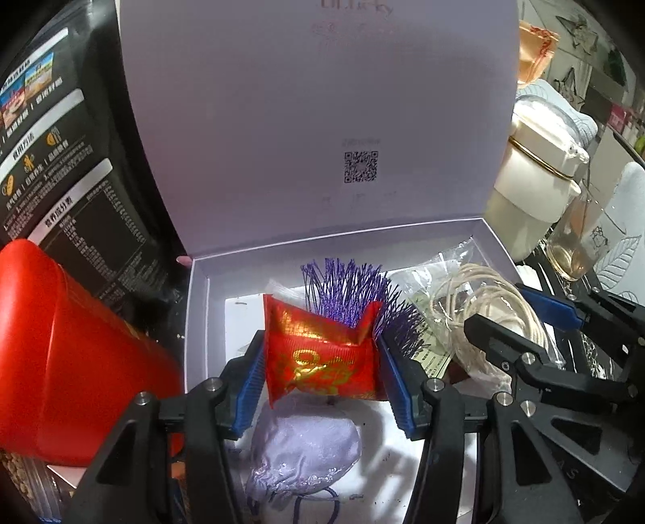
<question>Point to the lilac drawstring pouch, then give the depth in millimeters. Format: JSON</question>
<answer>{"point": [302, 456], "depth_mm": 101}</answer>
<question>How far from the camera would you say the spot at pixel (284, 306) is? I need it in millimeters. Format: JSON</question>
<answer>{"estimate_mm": 106}</answer>
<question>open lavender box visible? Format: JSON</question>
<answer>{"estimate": true}</answer>
